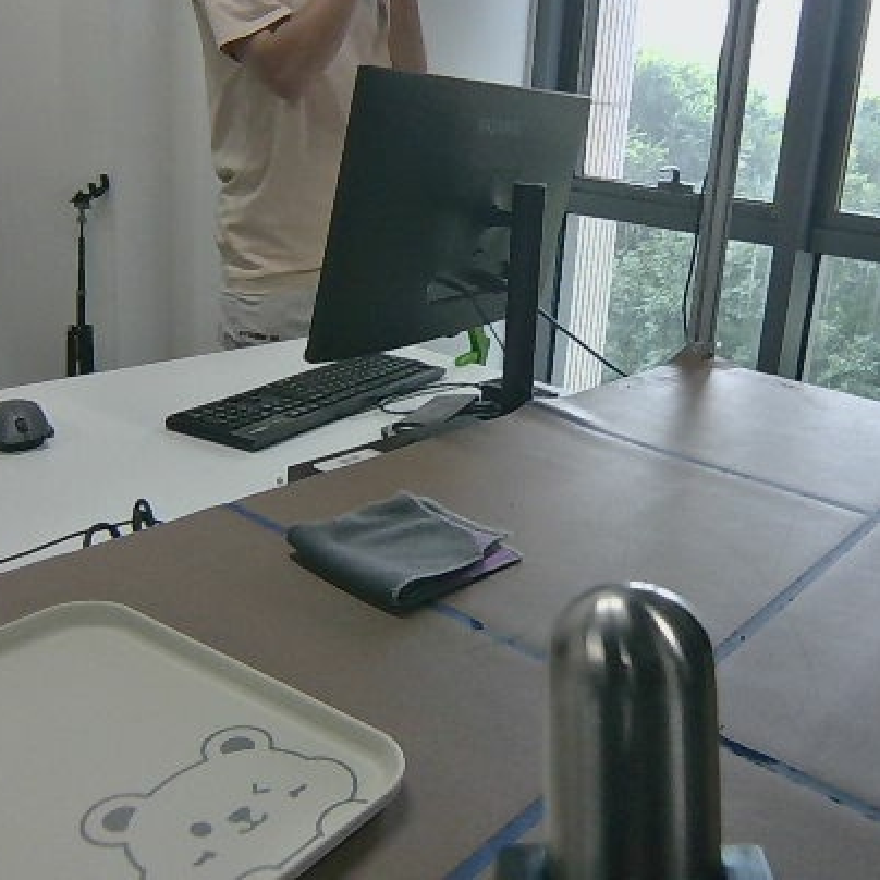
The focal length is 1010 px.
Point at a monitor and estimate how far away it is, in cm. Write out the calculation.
Position in the image: (460, 166)
Opposite edges: (426, 340), (475, 81)
Span in the image = √((475 - 426)² + (340 - 81)²) = 264 px
Physical span ≈ 31.6 cm
Depth = focal length · physical span / span in the image = 1010 · 31.6 / 264 = 120.9 cm
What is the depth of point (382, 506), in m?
0.785
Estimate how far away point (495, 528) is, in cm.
79.6
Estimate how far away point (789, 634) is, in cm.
68.5
